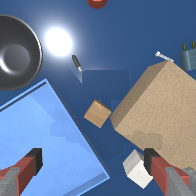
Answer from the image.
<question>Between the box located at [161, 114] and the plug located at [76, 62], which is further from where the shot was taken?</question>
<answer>plug</answer>
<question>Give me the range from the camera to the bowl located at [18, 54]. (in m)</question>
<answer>0.274</answer>
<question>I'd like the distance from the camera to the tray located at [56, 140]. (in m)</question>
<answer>0.294</answer>
